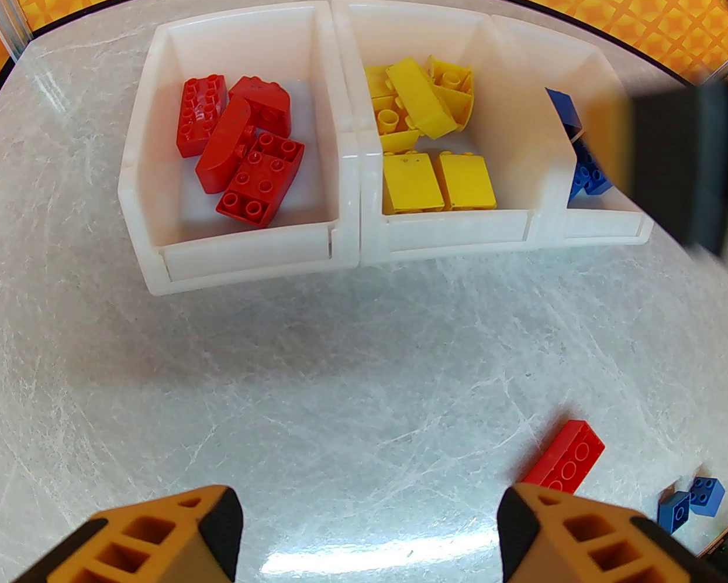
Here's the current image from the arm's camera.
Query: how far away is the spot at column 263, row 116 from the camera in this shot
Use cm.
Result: 24.1 cm
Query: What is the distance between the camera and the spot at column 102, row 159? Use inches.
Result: 9.5 in
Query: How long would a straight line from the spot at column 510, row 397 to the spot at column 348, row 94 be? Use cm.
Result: 20.8 cm
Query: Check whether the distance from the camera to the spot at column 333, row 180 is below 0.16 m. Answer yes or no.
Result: No
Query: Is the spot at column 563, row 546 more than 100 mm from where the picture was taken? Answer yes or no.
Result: No
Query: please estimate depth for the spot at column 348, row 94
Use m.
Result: 0.187 m
